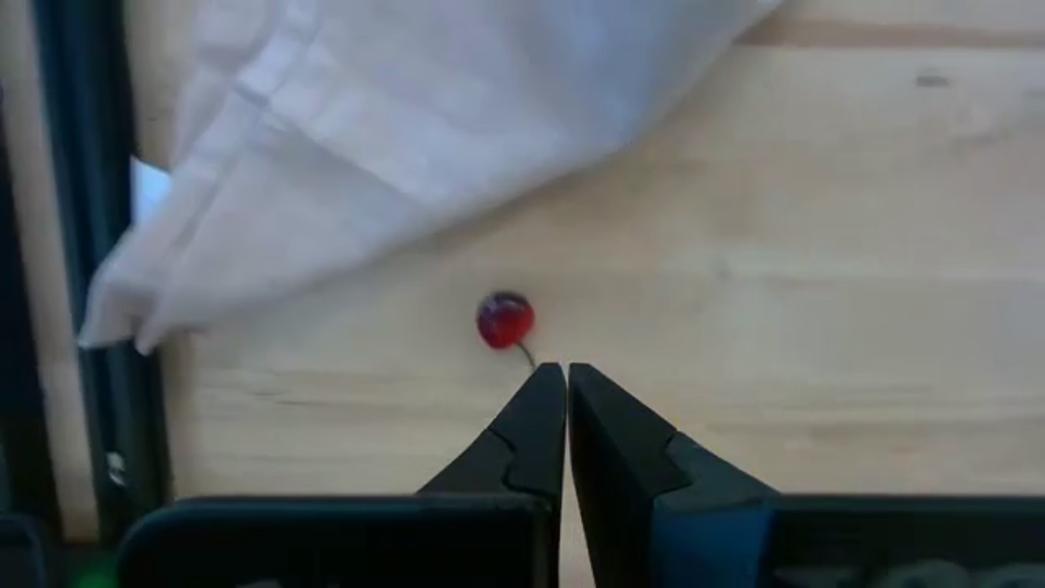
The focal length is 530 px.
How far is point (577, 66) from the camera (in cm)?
18.4
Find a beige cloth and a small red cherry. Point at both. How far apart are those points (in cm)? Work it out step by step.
Beige cloth: at (376, 133), depth ≈ 19.5 cm
Small red cherry: at (505, 319), depth ≈ 20.6 cm
Offset across the image ≈ 8.4 cm
Depth offset = 20.6 - 19.5 = 1.1 cm
Distance = √(offset across the image² + depth offset²) = √(8.4² + 1.1²) = 8.5 cm
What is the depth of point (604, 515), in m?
0.08
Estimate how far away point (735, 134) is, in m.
0.21
